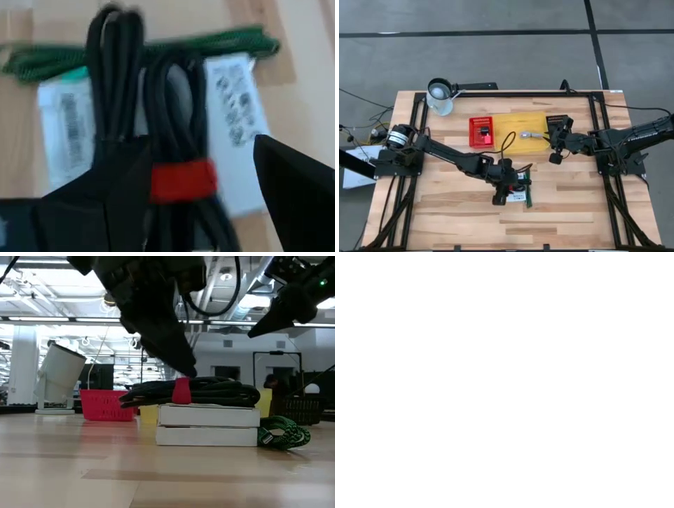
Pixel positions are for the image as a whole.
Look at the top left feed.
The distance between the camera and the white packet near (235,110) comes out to 15 cm.
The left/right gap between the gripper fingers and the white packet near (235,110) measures 2 cm right.
